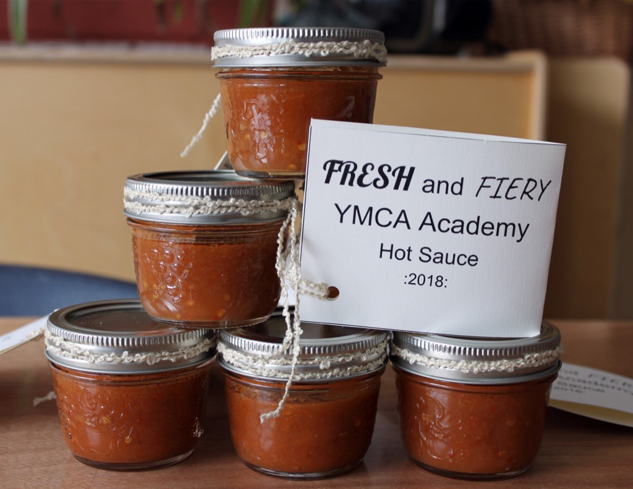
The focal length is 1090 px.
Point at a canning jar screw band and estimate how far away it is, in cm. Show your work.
Pixel: (305, 49)
Edges: (211, 51), (386, 49)
Size in pixels = √((386 - 211)² + (51 - 49)²) = 175 px
Real size ≈ 7.7 cm
Depth = focal length × real size / size in pixels = 1090 × 7.7 / 175 = 48.0 cm
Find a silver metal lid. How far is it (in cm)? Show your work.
Pixel: (478, 356)
Edges: (389, 356), (559, 357)
Size in pixels = √((559 - 389)² + (357 - 356)²) = 170 px
Real size ≈ 7.2 cm
Depth = focal length × real size / size in pixels = 1090 × 7.2 / 170 = 46.2 cm
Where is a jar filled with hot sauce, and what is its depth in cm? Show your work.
Pixel: (473, 400)
Edges: (399, 409), (549, 391)
Size in pixels = √((549 - 399)² + (409 - 391)²) = 151 px
Real size ≈ 6.4 cm
Depth = focal length × real size / size in pixels = 1090 × 6.4 / 151 = 46.2 cm
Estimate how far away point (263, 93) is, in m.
0.488
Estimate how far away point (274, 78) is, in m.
0.482
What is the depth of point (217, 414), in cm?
53.0
